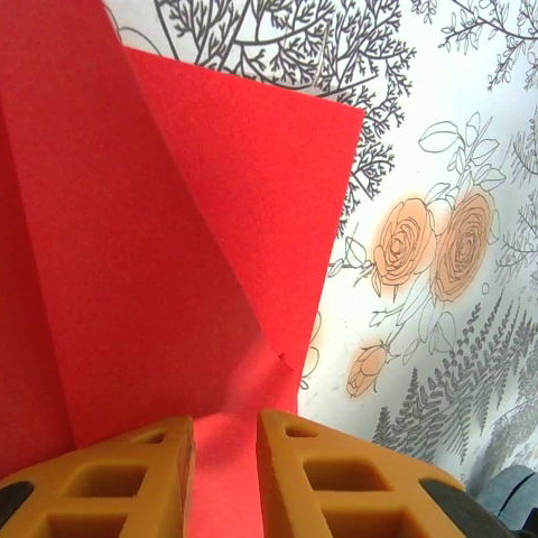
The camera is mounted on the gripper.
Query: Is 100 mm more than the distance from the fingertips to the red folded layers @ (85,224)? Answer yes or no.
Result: yes
